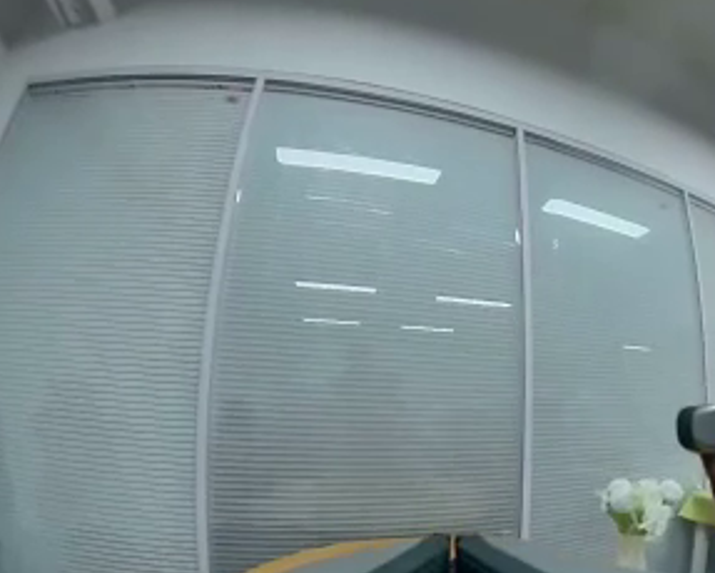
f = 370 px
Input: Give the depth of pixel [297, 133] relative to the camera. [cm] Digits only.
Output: 145
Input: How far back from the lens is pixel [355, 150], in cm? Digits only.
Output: 145
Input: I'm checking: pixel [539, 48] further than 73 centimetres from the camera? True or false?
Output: True
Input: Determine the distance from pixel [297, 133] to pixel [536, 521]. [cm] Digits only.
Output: 172
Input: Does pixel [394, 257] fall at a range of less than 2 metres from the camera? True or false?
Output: True
